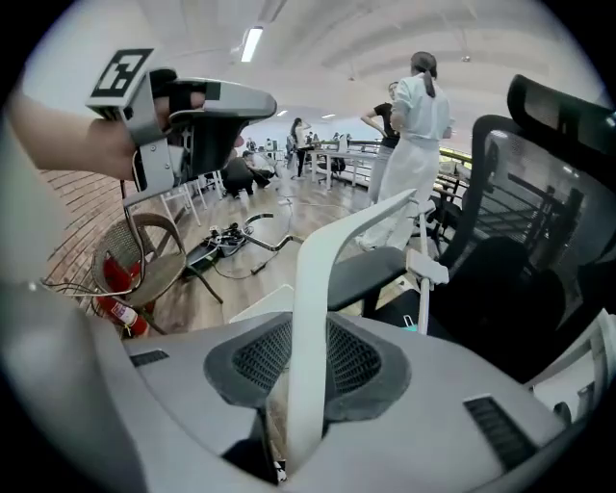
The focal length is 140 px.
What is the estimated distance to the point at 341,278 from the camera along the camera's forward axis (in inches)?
10.34

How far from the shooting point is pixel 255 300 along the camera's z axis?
908 mm

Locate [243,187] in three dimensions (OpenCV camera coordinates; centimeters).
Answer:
(-130.8, -107.1, 264.4)

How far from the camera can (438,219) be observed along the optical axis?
1077 mm

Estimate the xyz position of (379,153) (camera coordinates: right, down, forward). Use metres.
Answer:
(0.690, -0.878, 1.251)

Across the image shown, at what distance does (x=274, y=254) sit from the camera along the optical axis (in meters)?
1.292

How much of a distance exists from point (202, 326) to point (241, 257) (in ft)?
2.196

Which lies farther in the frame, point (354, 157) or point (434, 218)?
point (354, 157)

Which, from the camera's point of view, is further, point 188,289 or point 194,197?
point 194,197

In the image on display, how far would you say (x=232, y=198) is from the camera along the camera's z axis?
2701 mm

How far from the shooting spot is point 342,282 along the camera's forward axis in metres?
0.255

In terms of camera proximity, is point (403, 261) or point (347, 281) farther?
point (403, 261)

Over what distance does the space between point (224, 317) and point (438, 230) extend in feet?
6.654

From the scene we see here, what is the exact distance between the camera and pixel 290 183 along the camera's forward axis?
339.0 cm

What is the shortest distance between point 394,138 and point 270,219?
1.654 meters

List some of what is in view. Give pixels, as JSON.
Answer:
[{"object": "white hanger", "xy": [316, 279]}]

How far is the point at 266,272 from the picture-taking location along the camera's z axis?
1.122m

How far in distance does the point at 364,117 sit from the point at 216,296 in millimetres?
1996
